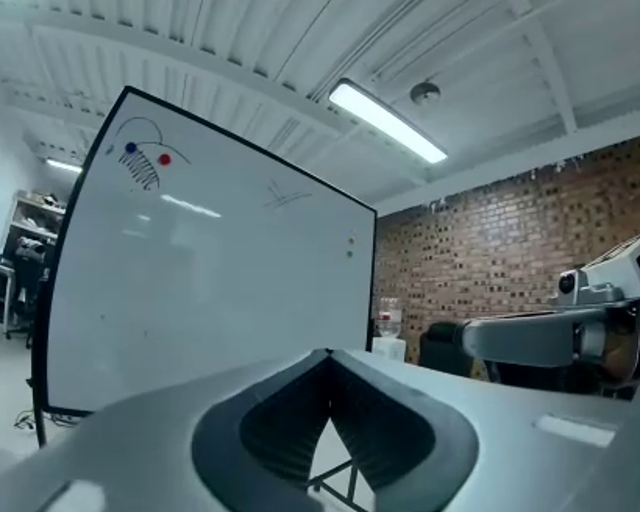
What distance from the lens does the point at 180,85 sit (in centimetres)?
172.4

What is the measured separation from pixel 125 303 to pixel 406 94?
2.122 meters

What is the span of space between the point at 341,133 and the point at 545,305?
233.7 cm

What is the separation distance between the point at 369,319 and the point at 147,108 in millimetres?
1215

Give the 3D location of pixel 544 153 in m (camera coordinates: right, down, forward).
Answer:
(2.058, -0.907, 1.535)

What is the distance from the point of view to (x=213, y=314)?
65.9 centimetres

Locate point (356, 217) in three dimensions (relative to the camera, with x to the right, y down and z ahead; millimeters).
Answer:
(177, -185, 1120)

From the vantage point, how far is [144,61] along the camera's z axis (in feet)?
4.616

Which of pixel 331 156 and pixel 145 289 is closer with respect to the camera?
pixel 145 289

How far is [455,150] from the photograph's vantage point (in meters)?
2.235

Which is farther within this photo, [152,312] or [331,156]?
[331,156]

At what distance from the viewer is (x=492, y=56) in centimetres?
110.6

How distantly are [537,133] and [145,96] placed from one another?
2.899m

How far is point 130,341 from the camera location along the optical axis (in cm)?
50.5

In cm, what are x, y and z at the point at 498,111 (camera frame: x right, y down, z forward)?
(160.1, -127.4, 156.8)

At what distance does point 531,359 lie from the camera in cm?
10.7

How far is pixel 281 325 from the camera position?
81.2 cm

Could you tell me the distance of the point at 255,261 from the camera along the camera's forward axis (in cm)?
76.2

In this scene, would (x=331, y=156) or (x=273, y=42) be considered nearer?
(x=273, y=42)

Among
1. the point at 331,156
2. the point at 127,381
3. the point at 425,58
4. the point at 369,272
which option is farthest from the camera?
the point at 331,156

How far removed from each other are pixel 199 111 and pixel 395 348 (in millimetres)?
3273

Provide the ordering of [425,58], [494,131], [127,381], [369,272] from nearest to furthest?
[127,381]
[369,272]
[425,58]
[494,131]

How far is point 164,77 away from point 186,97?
0.303 metres
